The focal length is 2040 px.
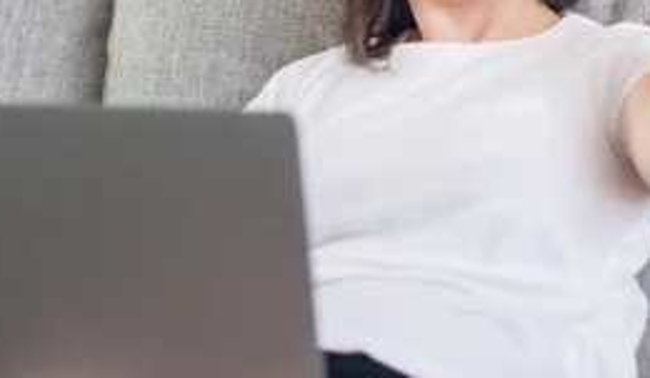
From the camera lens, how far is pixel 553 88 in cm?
162

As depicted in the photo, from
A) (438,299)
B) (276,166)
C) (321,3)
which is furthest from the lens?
(321,3)

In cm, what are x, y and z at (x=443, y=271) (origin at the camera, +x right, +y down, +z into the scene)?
(9, 6, 156)

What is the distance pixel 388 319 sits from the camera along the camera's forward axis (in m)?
1.54

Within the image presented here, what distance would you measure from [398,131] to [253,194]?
46cm

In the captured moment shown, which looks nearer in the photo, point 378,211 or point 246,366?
point 246,366

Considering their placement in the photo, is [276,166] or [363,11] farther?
[363,11]

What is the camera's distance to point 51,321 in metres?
1.33

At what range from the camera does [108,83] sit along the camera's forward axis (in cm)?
204

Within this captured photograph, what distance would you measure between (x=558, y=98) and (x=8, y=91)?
2.22 feet

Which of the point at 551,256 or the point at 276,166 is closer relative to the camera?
the point at 276,166

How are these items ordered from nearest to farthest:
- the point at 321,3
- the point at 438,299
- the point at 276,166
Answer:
the point at 276,166
the point at 438,299
the point at 321,3

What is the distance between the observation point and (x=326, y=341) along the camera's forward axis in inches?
59.6

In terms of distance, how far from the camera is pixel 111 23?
2.12 m

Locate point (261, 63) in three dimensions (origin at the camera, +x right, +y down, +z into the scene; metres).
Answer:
(-0.06, -0.12, 1.90)

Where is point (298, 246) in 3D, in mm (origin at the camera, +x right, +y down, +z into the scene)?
(-15, 34, 1202)

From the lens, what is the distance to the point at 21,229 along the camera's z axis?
1315 mm

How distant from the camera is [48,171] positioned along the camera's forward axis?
4.21ft

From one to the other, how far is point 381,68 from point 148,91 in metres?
0.30

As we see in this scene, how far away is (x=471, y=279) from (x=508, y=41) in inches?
9.7

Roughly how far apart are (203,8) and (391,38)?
0.23 m

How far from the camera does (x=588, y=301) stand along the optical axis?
1.56 m

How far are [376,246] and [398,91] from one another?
155mm
